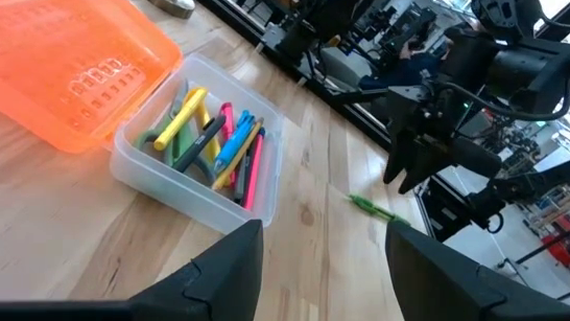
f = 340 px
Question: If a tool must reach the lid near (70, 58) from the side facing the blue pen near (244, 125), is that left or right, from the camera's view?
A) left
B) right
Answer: B) right

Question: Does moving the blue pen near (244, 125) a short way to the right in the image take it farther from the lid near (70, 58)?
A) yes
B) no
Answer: A) yes

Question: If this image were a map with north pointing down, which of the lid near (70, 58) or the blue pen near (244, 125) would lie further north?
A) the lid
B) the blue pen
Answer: B) the blue pen

